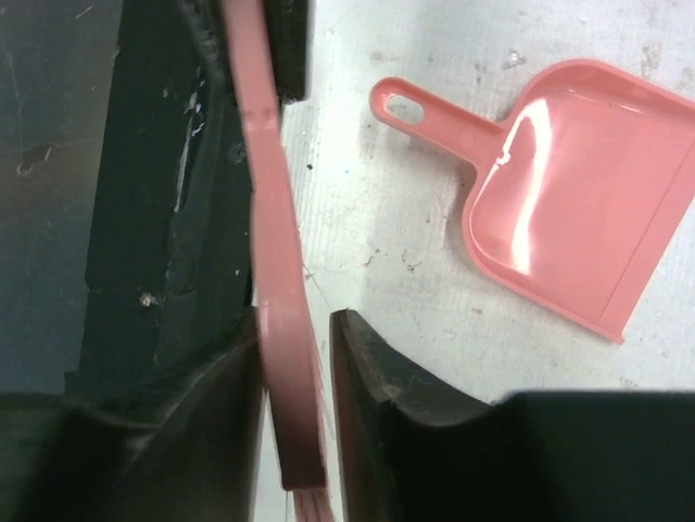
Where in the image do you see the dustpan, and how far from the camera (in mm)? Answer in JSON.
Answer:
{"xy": [589, 196], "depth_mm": 309}

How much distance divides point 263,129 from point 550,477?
3.79 inches

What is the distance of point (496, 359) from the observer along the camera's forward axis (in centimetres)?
31.9

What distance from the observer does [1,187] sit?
36.0 cm

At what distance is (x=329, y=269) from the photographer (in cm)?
33.1

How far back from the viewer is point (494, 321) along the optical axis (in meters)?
0.319

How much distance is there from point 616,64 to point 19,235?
1.471ft

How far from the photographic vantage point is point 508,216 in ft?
1.033

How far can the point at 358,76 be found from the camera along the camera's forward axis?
1.065ft

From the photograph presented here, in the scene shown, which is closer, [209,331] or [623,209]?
[623,209]

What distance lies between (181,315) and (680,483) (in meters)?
0.345

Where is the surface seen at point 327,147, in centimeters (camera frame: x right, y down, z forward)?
(-1.4, -7.9, 32.9)

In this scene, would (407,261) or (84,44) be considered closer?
(407,261)

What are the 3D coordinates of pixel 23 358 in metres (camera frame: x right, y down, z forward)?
(-0.265, 0.080, 0.362)

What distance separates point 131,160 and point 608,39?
13.13 inches

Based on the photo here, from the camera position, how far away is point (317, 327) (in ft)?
1.093

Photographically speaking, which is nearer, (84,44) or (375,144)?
(375,144)

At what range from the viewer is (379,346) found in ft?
0.352
